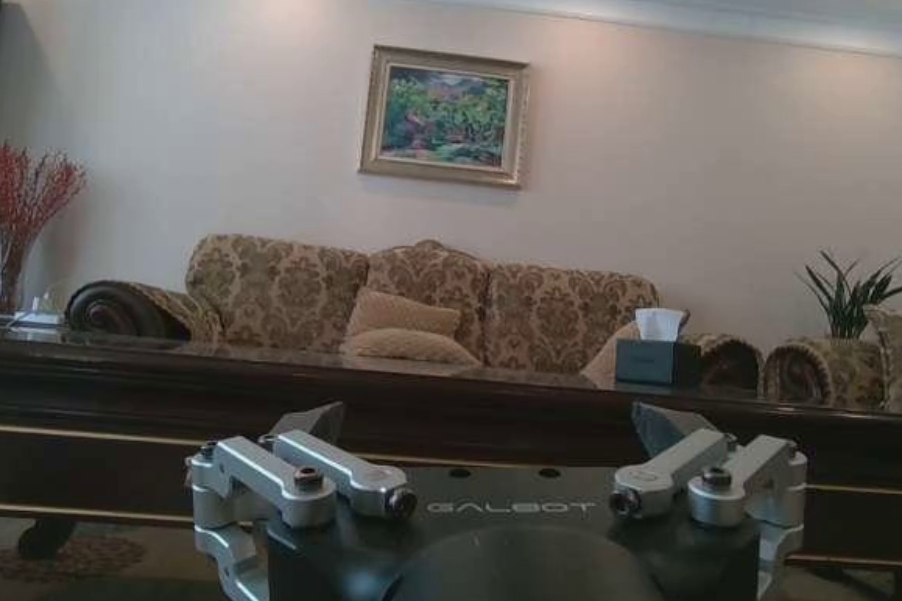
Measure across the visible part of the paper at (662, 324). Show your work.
True size ≈ 8.9 cm
Edges: (637, 323), (682, 326)
Size in the image = √((682 − 637)² + (326 − 323)²) = 45 px
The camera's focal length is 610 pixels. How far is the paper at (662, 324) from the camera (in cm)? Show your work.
Distance = focal length × true size / size in the image = 610 × 8.9 / 45 = 120.6 cm
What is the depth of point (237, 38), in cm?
303.3
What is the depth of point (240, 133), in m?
2.973
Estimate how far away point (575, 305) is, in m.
2.634
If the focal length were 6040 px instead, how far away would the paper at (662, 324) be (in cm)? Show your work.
Distance = focal length × true size / size in the image = 6040 × 8.9 / 45 = 1194.6 cm
